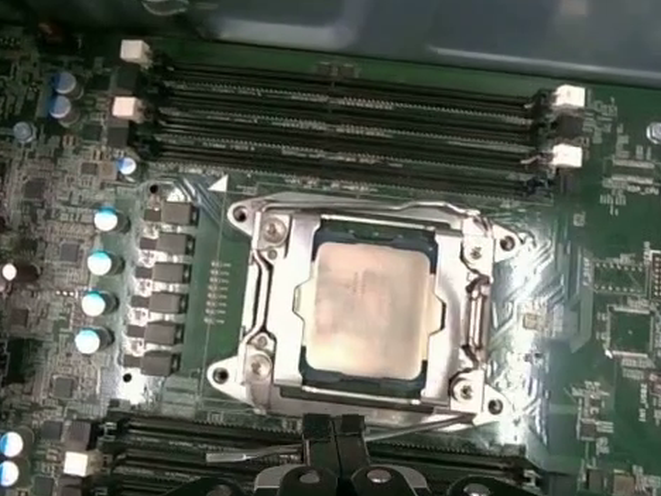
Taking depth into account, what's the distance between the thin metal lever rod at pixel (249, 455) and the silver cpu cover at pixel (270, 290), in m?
approx. 0.054 m
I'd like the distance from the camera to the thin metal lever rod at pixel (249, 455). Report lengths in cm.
approx. 18.4 cm
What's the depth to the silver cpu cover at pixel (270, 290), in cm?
approx. 19.0 cm
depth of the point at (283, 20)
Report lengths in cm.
approx. 19.3 cm
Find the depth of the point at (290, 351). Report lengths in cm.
approx. 18.7 cm
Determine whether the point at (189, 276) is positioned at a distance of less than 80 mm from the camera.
no
